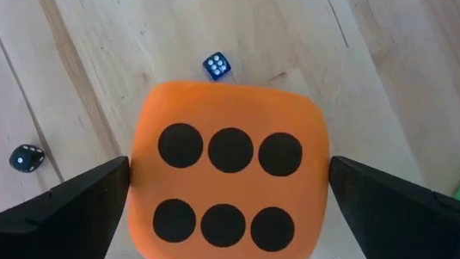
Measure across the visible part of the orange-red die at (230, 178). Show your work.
True size ~ 7.5 cm
Endpoints: (131, 173), (326, 184)
Size in pixels = sqrt((326 - 131)**2 + (184 - 173)**2) = 195 px
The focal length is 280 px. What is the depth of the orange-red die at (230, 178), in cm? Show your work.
Distance = focal length * true size / size in pixels = 280 * 7.5 / 195 = 10.8 cm
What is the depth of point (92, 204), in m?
0.08
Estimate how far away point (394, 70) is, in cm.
18.4
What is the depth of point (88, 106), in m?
0.18
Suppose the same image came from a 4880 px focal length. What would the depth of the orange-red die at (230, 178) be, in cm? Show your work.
Distance = focal length * true size / size in pixels = 4880 * 7.5 / 195 = 187.7 cm
